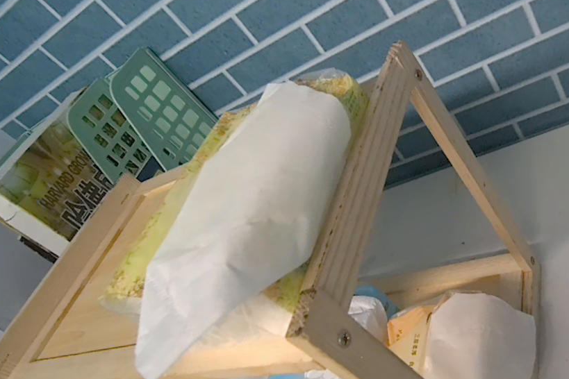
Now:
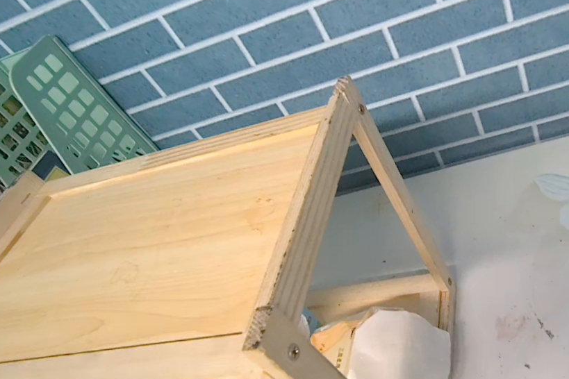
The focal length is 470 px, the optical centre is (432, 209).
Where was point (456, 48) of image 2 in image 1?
[527, 5]
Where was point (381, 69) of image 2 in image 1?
[449, 40]
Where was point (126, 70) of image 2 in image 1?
[210, 73]
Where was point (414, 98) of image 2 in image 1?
[486, 67]
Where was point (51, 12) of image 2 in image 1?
[141, 26]
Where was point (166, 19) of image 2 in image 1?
[238, 17]
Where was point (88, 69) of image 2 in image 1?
[178, 76]
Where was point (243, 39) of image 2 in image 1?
[310, 27]
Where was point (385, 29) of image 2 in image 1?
out of view
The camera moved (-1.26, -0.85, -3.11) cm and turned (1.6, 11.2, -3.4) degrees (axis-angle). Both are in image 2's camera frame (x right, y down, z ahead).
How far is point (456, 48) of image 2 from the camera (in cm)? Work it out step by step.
In image 1: (527, 5)
Lens distortion: small, but non-square pixels can throw off triangulation
Depth by eye ≈ 50.8 cm
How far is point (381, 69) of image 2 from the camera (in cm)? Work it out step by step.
In image 1: (449, 40)
Lens distortion: small, but non-square pixels can throw off triangulation
Depth by eye ≈ 52.9 cm
